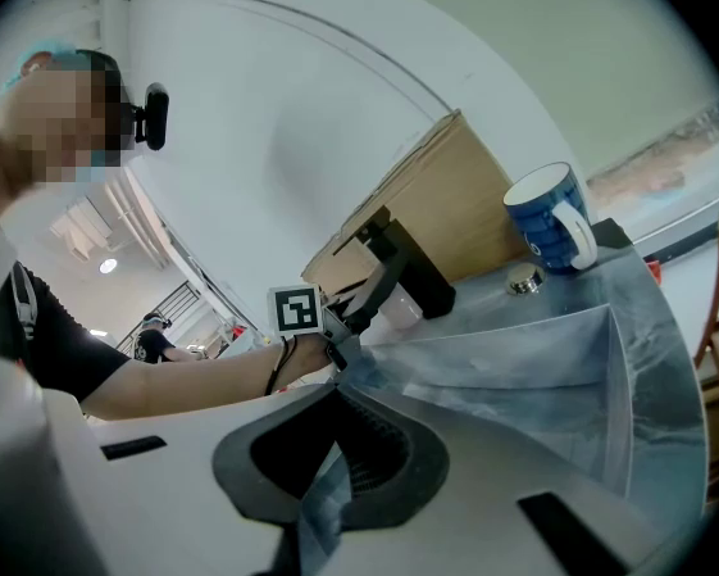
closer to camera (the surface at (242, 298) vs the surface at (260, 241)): surface at (260, 241)
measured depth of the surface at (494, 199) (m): 0.214
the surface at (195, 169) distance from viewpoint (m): 0.612
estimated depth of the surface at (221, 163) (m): 0.504
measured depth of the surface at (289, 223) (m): 0.534
